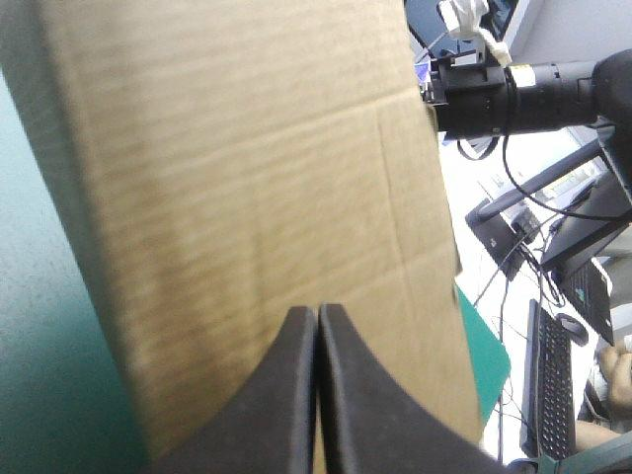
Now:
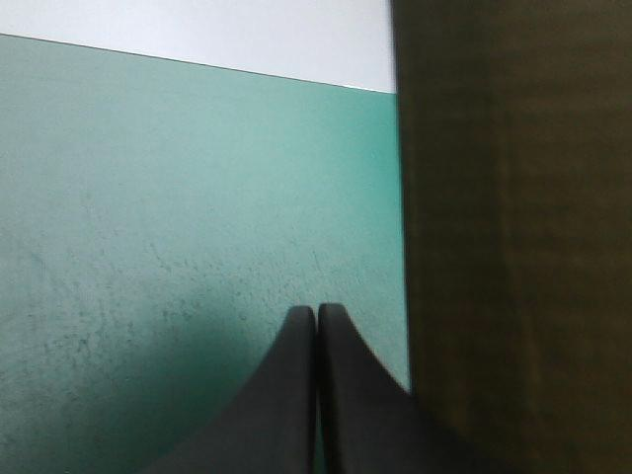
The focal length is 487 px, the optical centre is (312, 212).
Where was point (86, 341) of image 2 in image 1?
out of view
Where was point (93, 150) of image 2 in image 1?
out of view
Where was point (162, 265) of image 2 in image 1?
out of view
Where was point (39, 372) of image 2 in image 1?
out of view
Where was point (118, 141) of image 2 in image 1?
out of view
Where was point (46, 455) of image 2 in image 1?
out of view
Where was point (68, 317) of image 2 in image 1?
out of view
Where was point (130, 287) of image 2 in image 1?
out of view
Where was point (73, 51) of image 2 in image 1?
out of view
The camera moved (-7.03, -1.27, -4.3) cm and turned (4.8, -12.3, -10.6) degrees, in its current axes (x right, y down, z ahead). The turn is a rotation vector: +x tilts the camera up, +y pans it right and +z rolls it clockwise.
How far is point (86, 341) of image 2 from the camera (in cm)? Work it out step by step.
Match in image 1: out of view, so can't triangulate
Depth by eye: about 40.8 cm
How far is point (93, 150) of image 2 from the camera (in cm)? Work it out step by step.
Match in image 1: out of view, so can't triangulate
Depth by eye: about 50.0 cm
